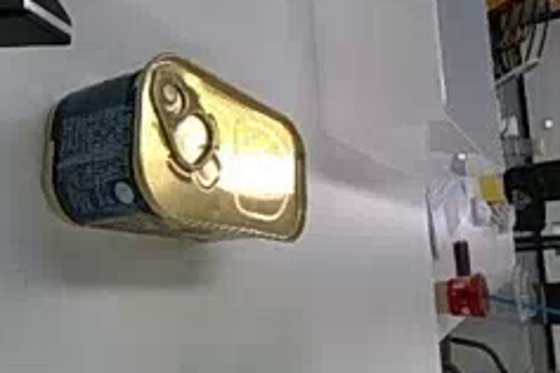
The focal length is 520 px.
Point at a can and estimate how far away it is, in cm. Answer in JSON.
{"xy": [176, 159], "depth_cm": 16.7}
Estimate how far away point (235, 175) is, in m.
0.193
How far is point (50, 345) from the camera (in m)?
0.170
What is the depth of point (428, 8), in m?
0.333
